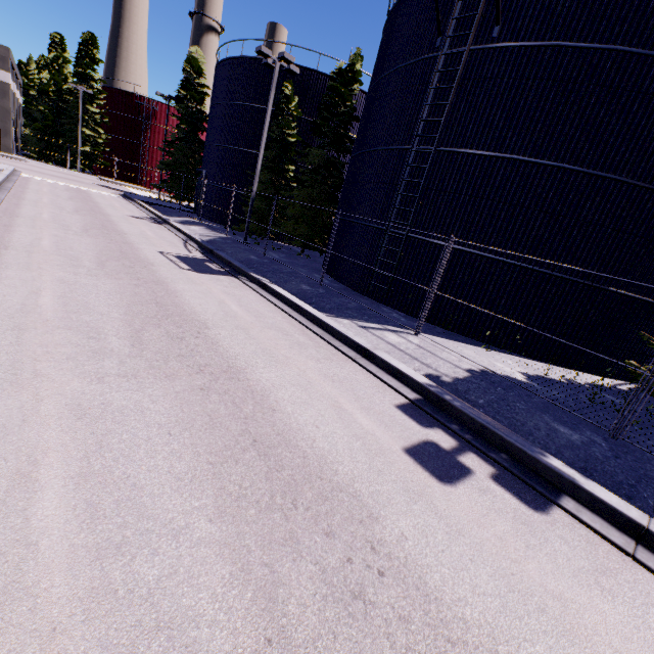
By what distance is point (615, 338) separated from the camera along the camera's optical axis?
11.3m

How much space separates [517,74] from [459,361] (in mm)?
9227

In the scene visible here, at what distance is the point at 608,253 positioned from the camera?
1044 cm

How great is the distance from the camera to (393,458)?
4453 mm

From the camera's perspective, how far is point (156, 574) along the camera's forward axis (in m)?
2.42

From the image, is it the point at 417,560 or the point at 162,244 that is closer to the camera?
the point at 417,560

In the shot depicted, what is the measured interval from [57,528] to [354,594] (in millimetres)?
2391

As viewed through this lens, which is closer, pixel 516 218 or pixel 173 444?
pixel 173 444

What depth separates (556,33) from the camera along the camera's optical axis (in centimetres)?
962

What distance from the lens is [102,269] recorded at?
344 inches

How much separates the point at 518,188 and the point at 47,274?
43.9 ft

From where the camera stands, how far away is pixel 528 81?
10.1m

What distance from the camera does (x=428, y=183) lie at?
39.9 feet

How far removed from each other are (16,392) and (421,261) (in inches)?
465

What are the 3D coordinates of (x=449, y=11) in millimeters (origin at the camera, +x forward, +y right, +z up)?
(11461, 4280, 11049)

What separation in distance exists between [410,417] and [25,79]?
299 ft

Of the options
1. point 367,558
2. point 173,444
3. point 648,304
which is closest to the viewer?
point 367,558

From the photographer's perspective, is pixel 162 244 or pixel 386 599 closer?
pixel 386 599

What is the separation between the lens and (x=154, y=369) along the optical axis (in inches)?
195

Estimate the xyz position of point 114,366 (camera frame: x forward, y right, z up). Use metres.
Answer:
(4.75, -3.08, -0.57)

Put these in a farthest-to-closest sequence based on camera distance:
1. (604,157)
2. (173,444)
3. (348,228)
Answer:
(348,228), (604,157), (173,444)

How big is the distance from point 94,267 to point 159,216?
46.6 ft

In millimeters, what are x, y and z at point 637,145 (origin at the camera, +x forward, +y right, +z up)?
(9555, 9062, 5300)
